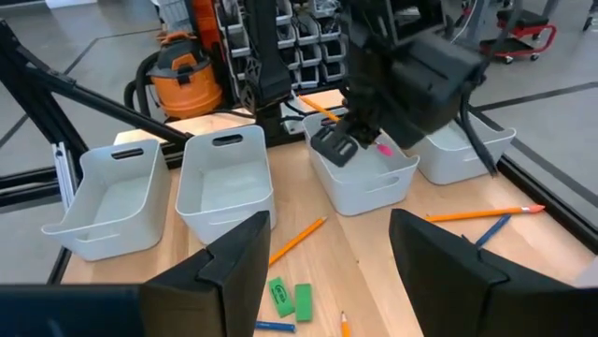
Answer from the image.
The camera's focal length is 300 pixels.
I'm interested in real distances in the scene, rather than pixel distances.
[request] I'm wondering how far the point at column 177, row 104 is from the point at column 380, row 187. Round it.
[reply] 202cm
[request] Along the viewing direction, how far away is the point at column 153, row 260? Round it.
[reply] 45cm
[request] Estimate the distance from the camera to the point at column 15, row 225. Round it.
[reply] 165cm
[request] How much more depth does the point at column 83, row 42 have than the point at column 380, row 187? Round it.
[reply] 360cm
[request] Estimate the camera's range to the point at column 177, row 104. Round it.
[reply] 214cm
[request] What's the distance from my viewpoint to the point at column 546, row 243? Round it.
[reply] 41cm
